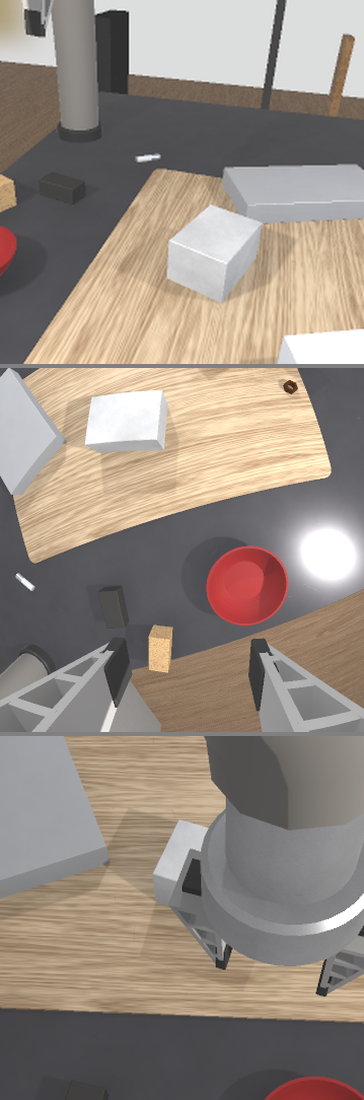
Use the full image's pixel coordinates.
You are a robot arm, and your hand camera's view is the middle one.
**Question:** Where is the bowl left-right relative to the gripper fingers, and how far?
[A] left 6.5 cm [B] right 6.5 cm
**Answer:** B

**Question:** How far must you still advance to be level with the nut?
[A] 13.9 cm [B] 7.9 cm [C] 24.5 cm
**Answer:** C

**Question:** Hey, is the battery within 90 cm of your fingertips right now?
[A] No [B] Yes
**Answer:** B

**Question:** If I wanted my jaws lined up with the nut, how far would I slide sideways?
[A] right 13.4 cm [B] left 13.4 cm
**Answer:** A

**Question:** Tell the distance of the fingers tips to the box at (159, 648).
[A] 12.5 cm [B] 108.0 cm [C] 52.6 cm [D] 25.6 cm
**Answer:** D

**Question:** What's the sideways correction so the jaws line up with the block at (113, 606)?
[A] left 13.2 cm [B] right 13.2 cm
**Answer:** A

